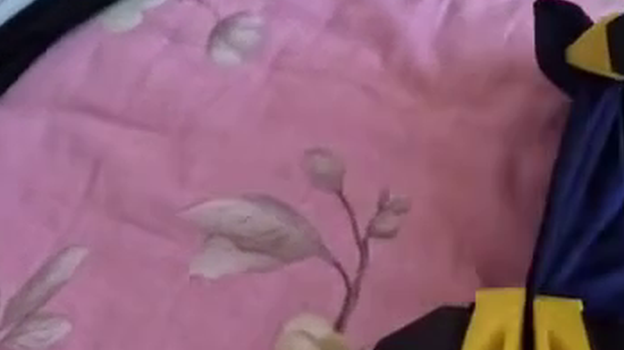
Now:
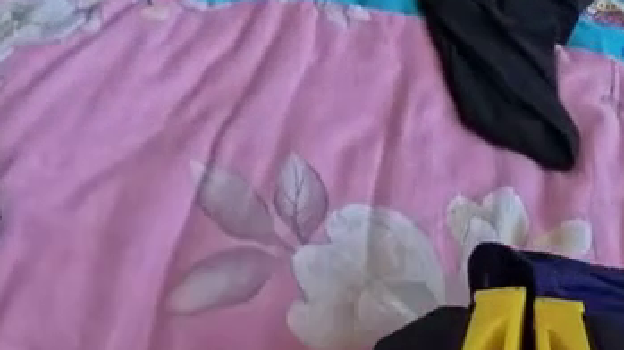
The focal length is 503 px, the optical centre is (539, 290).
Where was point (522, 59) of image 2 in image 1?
out of view
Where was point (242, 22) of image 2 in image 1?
out of view
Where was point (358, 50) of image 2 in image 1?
out of view
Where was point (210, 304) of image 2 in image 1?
out of view
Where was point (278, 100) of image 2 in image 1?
out of view
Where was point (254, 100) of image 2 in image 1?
out of view
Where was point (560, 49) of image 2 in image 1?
out of view
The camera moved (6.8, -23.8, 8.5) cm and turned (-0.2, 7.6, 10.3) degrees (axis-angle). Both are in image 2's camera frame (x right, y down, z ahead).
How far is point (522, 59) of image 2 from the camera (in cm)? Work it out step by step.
Same point in image 1: out of view, so can't triangulate
Depth ≈ 35.7 cm
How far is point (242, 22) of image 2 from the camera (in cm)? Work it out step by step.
Same point in image 1: out of view, so can't triangulate
Depth ≈ 29.8 cm
